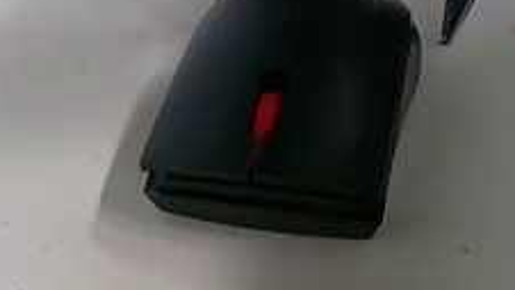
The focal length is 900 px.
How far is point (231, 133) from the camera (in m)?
0.20
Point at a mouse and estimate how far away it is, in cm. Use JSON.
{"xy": [274, 133], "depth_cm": 20.2}
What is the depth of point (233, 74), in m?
0.21
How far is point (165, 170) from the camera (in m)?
0.20
